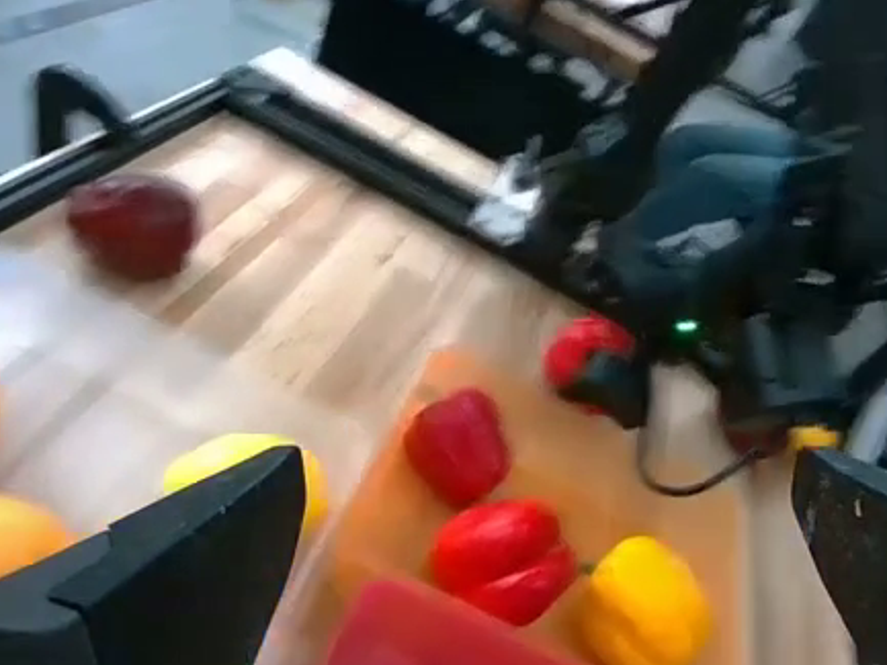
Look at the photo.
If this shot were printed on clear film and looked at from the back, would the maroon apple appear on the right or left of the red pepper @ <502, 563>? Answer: Right
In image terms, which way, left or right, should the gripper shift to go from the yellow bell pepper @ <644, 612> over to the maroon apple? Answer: Left
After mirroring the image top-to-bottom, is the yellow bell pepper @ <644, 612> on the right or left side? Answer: Right
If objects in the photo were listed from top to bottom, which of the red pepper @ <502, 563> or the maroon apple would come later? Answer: The red pepper
